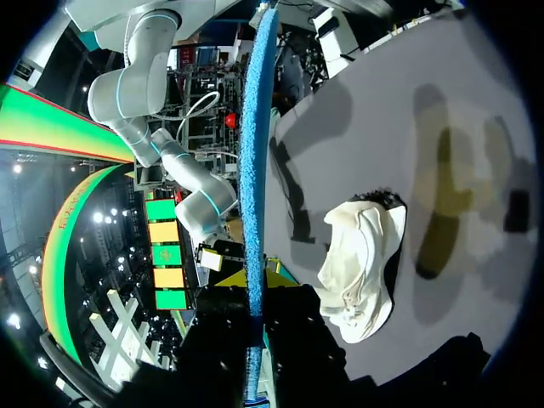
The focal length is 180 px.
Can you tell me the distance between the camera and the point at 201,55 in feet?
11.055

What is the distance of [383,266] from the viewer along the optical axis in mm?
224

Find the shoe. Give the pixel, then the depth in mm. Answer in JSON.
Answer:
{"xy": [360, 263], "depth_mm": 203}

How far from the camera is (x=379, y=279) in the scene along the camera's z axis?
0.716 ft

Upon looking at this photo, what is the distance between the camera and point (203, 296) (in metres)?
0.073

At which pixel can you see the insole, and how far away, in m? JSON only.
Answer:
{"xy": [254, 170], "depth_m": 0.055}

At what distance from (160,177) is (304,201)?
214.8 centimetres

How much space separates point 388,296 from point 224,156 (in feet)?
8.059

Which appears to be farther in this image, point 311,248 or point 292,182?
point 292,182

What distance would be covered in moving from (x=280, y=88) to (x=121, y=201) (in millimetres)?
6297

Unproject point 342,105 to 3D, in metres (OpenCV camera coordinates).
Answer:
(0.162, -0.206, 0.316)

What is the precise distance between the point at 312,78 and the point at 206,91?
5.452 feet

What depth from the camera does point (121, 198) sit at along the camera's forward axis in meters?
5.018

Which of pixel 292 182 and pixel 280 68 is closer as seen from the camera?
pixel 292 182

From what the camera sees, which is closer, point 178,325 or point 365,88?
point 365,88

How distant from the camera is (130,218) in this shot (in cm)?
530.7

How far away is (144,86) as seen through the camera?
23.1 centimetres

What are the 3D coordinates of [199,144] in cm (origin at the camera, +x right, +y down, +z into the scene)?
(-89.1, -79.7, 221.9)

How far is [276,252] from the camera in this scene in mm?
831
